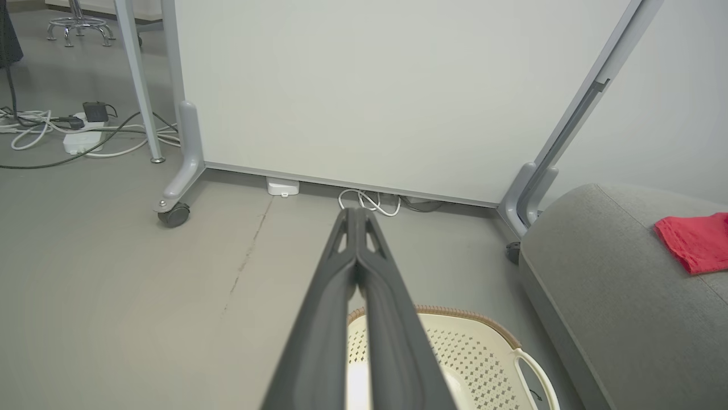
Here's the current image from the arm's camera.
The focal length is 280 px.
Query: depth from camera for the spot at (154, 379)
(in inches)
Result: 16.5 inches
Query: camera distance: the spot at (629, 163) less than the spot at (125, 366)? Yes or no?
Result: no
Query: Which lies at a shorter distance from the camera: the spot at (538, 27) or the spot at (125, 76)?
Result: the spot at (538, 27)
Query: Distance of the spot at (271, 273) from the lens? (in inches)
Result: 24.2 inches
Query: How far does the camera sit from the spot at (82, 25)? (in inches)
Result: 69.8 inches
